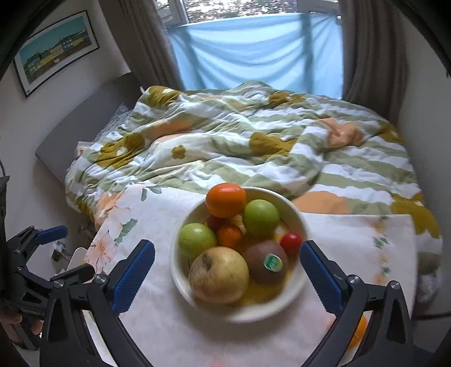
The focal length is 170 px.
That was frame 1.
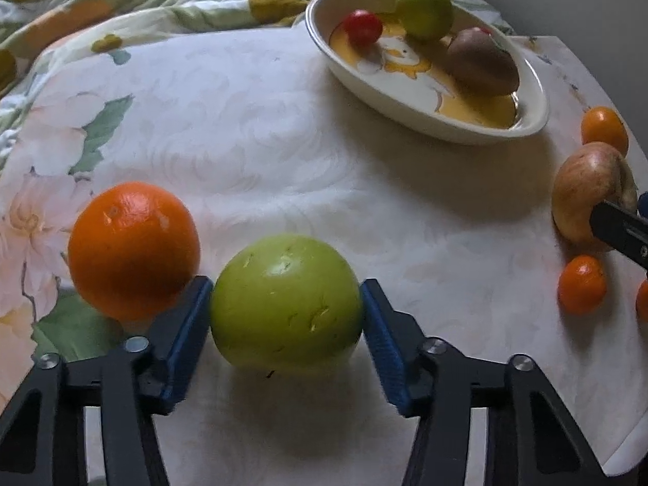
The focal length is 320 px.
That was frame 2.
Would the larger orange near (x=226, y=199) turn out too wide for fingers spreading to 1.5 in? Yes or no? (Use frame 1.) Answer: Yes
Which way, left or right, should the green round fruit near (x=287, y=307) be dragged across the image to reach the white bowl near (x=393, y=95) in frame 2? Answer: Right
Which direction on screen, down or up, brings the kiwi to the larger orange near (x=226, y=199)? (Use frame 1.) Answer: Up
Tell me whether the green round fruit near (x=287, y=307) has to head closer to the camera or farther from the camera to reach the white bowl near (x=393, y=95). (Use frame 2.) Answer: Farther
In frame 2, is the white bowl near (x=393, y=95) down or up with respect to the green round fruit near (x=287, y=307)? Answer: Up
